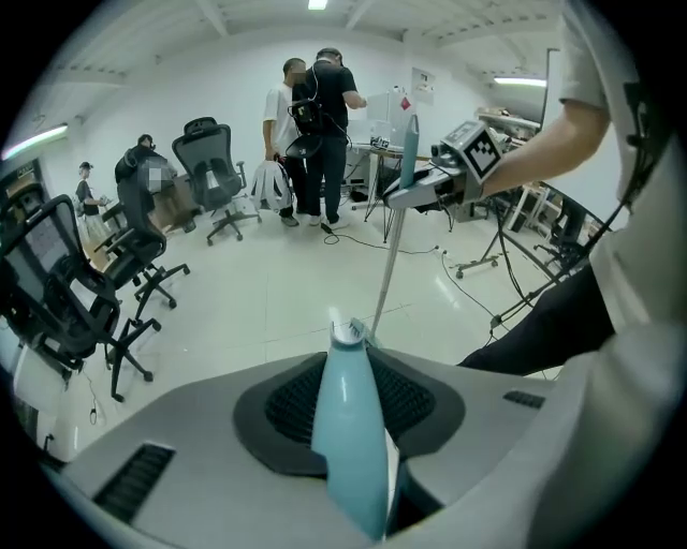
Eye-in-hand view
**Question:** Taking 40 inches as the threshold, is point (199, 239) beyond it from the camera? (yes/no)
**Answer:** Yes.

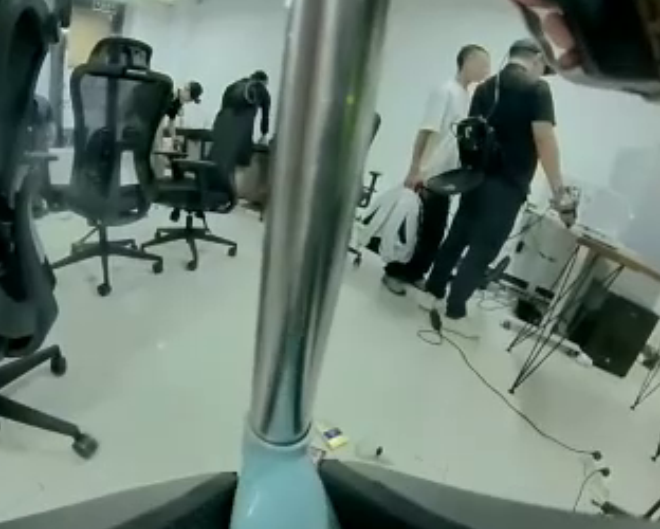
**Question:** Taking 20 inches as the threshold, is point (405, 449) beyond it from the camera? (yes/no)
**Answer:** Yes.

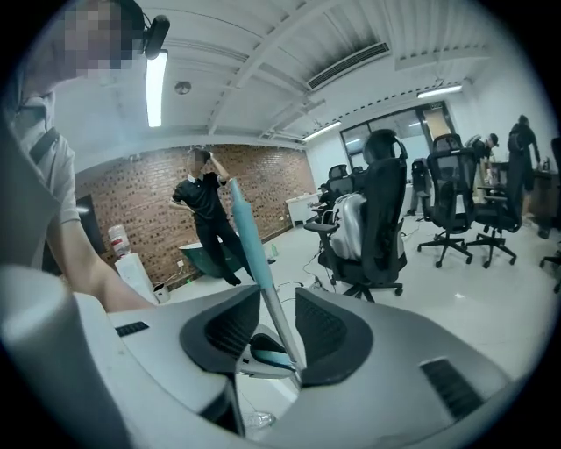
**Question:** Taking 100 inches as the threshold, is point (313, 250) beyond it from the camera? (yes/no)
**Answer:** No.

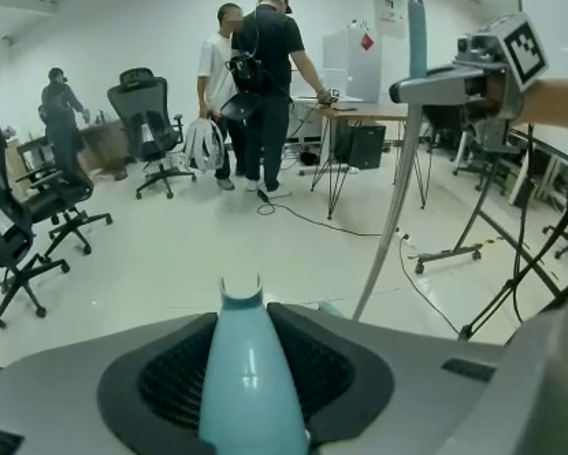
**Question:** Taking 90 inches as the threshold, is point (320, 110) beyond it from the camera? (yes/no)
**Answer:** No.

